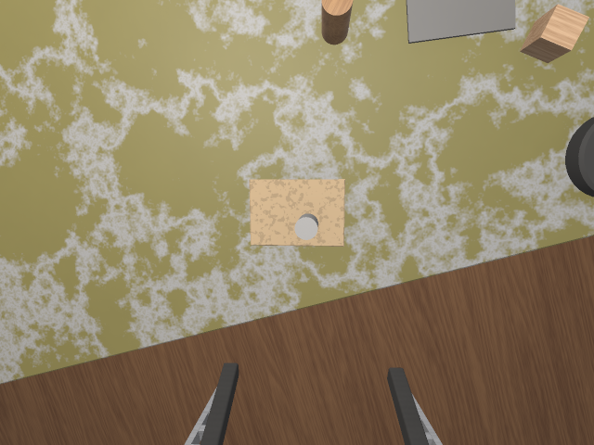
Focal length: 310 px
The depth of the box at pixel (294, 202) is 10.5 inches.
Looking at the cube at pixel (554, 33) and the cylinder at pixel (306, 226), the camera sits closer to the cylinder.
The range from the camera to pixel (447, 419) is 44.2 inches.
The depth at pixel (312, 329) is 44.3 inches.
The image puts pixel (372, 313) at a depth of 43.3 inches.
